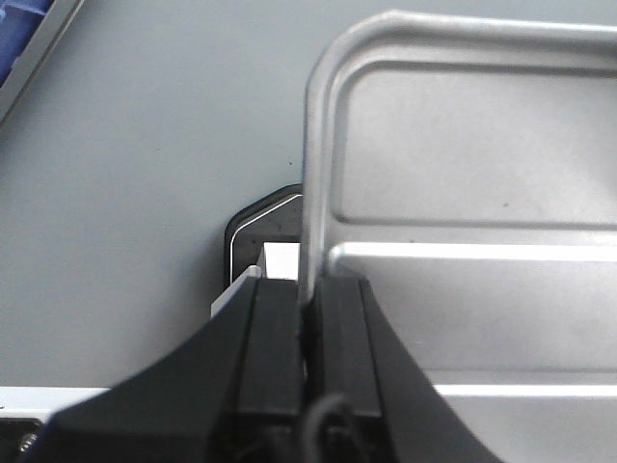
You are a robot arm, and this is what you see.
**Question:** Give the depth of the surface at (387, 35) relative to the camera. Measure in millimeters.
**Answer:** 124 millimetres

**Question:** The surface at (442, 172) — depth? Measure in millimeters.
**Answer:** 140 millimetres

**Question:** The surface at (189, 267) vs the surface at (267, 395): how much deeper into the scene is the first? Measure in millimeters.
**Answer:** 956 millimetres

